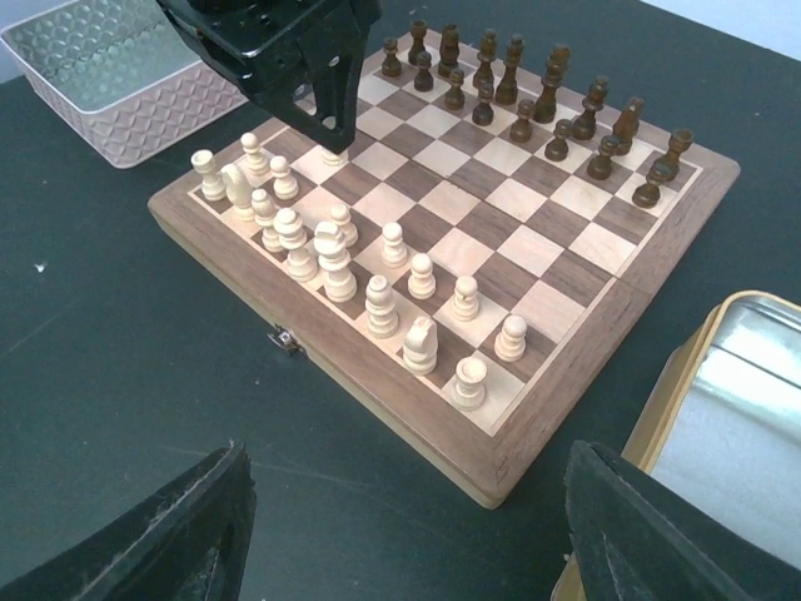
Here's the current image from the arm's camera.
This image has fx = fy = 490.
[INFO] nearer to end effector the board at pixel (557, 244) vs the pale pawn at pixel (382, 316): pale pawn
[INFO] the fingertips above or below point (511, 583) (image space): above
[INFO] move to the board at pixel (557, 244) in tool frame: right by 3.5 inches; down by 1.0 inches; forward by 8.2 inches
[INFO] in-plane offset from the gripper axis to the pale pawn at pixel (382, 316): left by 0.5 inches; down by 1.7 inches
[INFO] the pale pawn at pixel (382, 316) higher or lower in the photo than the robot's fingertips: higher
